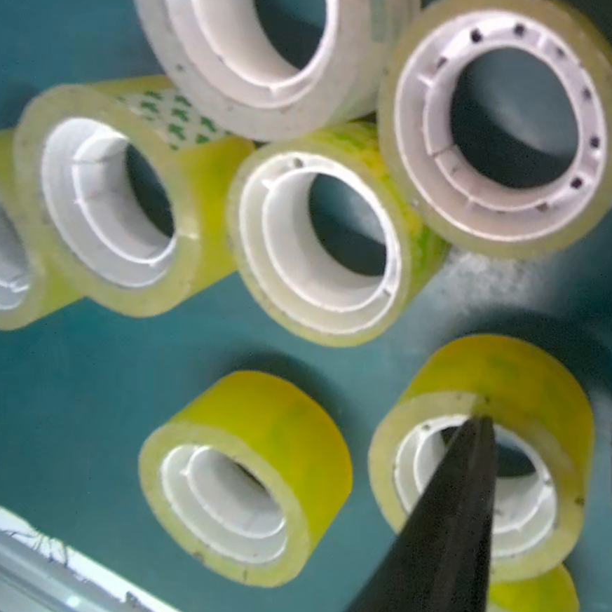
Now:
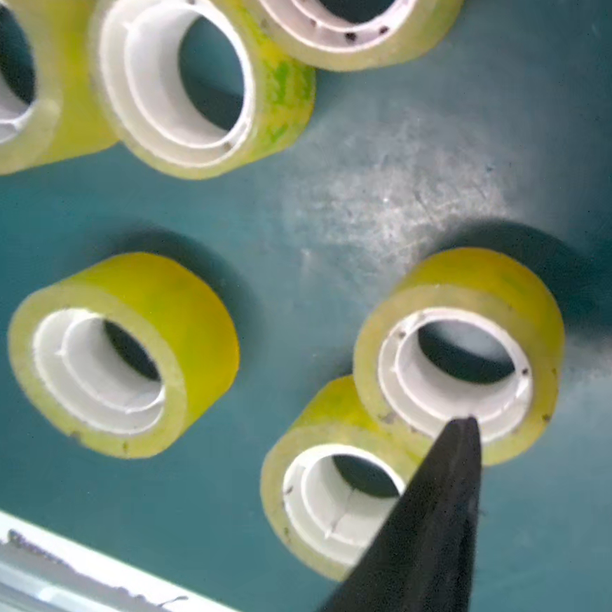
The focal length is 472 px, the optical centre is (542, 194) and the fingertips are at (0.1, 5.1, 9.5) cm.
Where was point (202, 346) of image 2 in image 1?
[321, 482]
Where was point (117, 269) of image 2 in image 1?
[240, 399]
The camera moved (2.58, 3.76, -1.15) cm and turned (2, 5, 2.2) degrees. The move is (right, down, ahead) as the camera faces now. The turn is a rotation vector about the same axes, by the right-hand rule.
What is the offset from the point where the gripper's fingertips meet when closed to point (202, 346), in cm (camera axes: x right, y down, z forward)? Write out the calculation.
In image 1: (321, 482)
Lens distortion: small
With the camera's turn undone = (321, 482) rotated by (-2, -5, -2.2) degrees = (275, 529)
Disparity in y = 529 - 346 = 183 px
Pixels from centre = 529 - 194 = 335 px
Depth = (focal length · move down - pixels from centre · move ahead) / disparity = (472 · 3.76 - 335 · (-1.15)) / 183 = (1774.72 - (-385.25)) / 183 = 2159.97 / 183 = 11.8 cm
Right of the camera ≈ -8.5 cm
Down from the camera ≈ 3.6 cm
From the fingertips = (right, down, depth) - fingertips = (-8.5, 3.6, 11.8) - (0.1, 5.1, 9.5) = (-8.6, -1.5, 2.3) cm
Is that point where the fingertips would close? no
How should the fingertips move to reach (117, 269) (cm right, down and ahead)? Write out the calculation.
In image 1: (240, 399)
Lens distortion: small
With the camera's turn undone = (240, 399) rotated by (-2, -5, -2.2) degrees = (182, 446)
Disparity in y = 446 - 269 = 177 px
Pixels from centre = 446 - 194 = 252 px
Depth = (focal length · move down - pixels from centre · move ahead) / disparity = (472 · 3.76 - 252 · (-1.15)) / 177 = (1774.72 - (-289.8)) / 177 = 2064.52 / 177 = 11.7 cm
Right of the camera ≈ -10.6 cm
Down from the camera ≈ 1.7 cm
From the fingertips = (right, down, depth) - fingertips = (-10.6, 1.7, 11.7) - (0.1, 5.1, 9.5) = (-10.7, -3.4, 2.2) cm
Is that point where the fingertips would close? no
